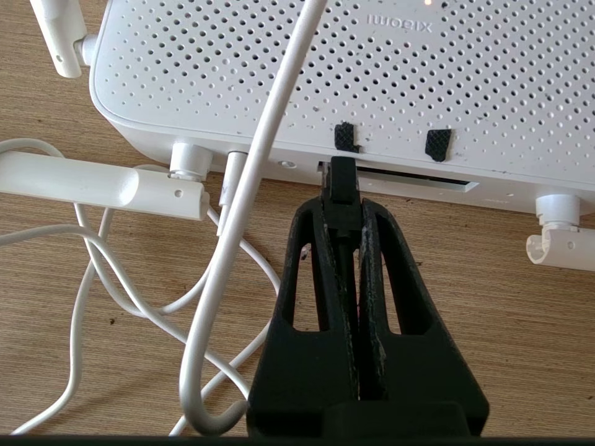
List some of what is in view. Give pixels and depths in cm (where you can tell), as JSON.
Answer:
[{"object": "ethernet cable", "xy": [244, 192]}, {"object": "white router", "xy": [381, 74], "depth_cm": 14.4}]

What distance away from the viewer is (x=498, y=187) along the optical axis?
0.147m

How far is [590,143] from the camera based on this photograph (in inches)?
5.44

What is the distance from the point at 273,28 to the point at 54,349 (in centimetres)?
15.2

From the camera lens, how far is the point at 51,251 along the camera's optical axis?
17.2 cm

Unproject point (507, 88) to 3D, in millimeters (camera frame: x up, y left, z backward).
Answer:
(48, -76, -142)

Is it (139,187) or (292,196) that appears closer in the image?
(139,187)

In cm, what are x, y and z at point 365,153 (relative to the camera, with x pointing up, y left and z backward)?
(2.4, -2.4, -14.2)

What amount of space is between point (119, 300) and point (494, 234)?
0.158 m

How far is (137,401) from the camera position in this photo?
6.28 inches

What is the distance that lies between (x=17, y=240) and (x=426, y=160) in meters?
0.144

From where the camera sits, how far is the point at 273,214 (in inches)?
6.91

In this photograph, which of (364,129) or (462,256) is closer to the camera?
(364,129)

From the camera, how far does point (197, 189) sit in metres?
0.147

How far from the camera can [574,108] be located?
0.140m

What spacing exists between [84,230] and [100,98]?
0.049 meters

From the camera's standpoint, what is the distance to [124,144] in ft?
0.595

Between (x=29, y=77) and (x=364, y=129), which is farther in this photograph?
(x=29, y=77)
